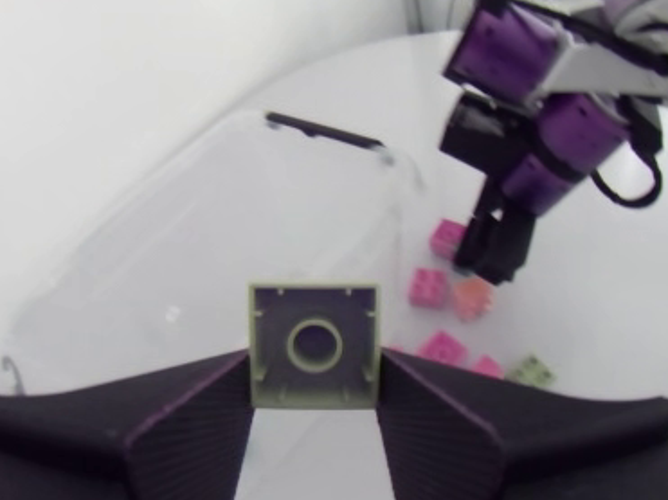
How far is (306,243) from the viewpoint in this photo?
454mm

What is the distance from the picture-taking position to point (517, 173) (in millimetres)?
252

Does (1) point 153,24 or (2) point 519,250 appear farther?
(1) point 153,24

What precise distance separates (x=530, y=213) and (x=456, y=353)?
0.410 ft

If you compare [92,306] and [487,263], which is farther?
[92,306]

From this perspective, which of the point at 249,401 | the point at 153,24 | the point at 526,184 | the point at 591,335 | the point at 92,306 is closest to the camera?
the point at 249,401

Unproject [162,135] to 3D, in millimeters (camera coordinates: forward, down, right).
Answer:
(635, -196, -291)

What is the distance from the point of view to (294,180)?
13.31 inches

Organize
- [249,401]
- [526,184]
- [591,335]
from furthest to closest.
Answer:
[591,335] → [526,184] → [249,401]

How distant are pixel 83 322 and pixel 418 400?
0.30 m

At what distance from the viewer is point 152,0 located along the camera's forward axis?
20.33 inches

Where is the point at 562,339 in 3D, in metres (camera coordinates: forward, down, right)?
(0.313, 0.078, 0.202)

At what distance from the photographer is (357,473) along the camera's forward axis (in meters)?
0.28

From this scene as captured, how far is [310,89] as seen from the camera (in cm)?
70.3

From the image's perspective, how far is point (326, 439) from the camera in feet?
1.01

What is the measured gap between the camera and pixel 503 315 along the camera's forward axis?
1.127 ft

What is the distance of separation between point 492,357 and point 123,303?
31.4 centimetres

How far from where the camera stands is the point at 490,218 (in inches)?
10.94

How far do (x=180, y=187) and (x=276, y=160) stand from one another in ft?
0.27

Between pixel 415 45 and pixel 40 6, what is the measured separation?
2.226ft

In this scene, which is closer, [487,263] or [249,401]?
[249,401]

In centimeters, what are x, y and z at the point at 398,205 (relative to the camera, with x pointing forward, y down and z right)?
(21.8, -2.4, 3.5)
